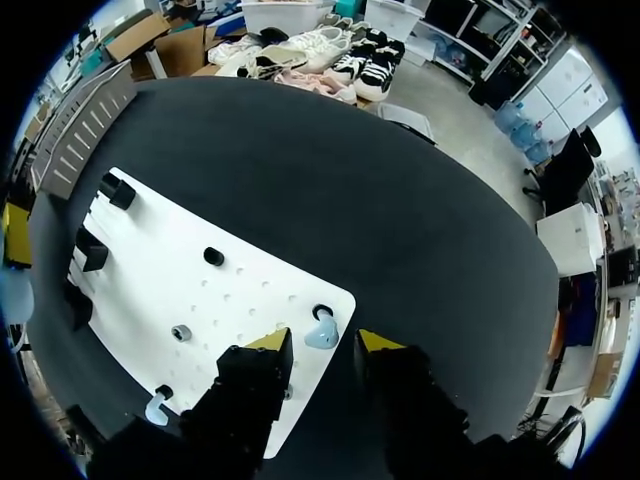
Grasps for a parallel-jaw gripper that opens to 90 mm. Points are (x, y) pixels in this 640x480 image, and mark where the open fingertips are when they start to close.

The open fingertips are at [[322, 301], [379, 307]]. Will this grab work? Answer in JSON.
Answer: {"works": false, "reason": "slips"}

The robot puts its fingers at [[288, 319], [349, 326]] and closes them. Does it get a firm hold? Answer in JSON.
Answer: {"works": true}

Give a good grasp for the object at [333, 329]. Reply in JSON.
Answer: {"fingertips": [[287, 320], [349, 324]]}

